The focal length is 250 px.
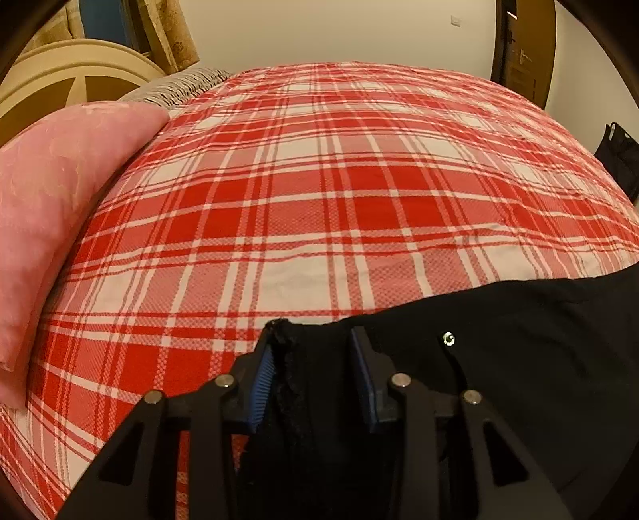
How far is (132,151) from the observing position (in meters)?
0.281

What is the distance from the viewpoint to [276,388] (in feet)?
0.327

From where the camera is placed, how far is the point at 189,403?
67 mm

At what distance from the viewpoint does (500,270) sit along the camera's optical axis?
0.138 metres

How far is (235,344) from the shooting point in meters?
0.127

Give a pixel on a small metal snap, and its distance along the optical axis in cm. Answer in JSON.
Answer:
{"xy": [448, 339], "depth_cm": 11.0}

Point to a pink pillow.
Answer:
(52,208)

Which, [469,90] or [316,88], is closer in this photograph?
[316,88]

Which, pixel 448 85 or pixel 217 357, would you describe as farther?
pixel 448 85

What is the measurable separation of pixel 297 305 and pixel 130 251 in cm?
16.6

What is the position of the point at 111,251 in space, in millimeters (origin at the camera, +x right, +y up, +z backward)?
(-198, 21, -181)

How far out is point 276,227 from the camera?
0.174 m

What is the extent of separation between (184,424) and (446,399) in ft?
0.292

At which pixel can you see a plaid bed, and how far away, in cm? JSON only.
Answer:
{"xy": [320, 180], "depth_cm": 20.2}

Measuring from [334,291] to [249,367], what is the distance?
7.3 cm

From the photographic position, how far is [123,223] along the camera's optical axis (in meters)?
0.203

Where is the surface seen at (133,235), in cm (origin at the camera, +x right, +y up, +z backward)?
(-17.3, 3.6, -18.8)

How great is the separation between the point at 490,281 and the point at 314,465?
15.3 centimetres

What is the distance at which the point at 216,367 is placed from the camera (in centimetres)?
11.9

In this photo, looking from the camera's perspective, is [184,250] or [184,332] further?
[184,250]
